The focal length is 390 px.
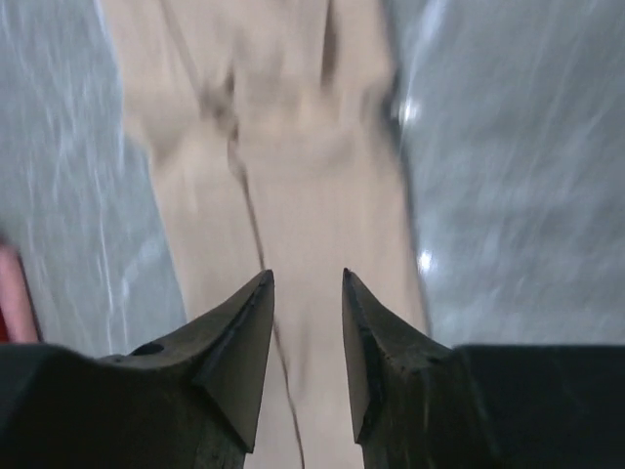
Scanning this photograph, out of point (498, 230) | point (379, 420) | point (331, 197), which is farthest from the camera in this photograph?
point (331, 197)

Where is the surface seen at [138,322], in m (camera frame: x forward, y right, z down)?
(0.421, -0.201, 0.100)

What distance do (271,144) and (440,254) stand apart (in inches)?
5.72

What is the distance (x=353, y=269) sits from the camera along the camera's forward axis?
0.285m

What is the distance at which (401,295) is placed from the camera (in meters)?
0.273

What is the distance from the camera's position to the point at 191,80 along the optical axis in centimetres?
30.5

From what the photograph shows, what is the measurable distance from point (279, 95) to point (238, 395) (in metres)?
0.229

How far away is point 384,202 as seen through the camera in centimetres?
26.1

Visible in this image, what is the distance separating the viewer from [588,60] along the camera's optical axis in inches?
7.65

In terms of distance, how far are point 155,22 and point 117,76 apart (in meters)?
0.066

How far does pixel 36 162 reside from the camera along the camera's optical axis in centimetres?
42.9

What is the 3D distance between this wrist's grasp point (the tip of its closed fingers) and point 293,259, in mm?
158

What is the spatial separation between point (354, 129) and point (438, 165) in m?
0.060

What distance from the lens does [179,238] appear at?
0.358 meters

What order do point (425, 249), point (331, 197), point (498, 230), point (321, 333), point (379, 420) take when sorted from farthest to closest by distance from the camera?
point (321, 333) > point (331, 197) > point (425, 249) > point (498, 230) > point (379, 420)

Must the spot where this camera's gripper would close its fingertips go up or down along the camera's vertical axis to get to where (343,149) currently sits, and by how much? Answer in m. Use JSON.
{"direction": "up", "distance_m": 0.076}

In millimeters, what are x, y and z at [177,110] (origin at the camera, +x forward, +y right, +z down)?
(320, -120, -102)

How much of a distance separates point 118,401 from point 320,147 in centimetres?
24.1

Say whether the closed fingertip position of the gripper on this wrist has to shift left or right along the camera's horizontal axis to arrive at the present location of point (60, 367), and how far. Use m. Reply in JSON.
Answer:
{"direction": "left", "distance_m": 0.019}

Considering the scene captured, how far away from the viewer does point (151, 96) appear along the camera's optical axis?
328 millimetres

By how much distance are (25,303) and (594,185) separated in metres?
0.635

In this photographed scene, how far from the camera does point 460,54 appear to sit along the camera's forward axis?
0.717 feet

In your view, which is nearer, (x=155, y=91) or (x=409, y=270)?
(x=409, y=270)

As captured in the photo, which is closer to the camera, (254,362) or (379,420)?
(379,420)

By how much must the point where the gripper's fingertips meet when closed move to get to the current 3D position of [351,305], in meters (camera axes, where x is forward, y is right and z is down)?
(-0.037, 0.014, 0.003)

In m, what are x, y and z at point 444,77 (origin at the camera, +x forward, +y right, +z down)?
(0.225, 0.073, -0.091)

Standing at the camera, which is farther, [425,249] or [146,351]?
[425,249]
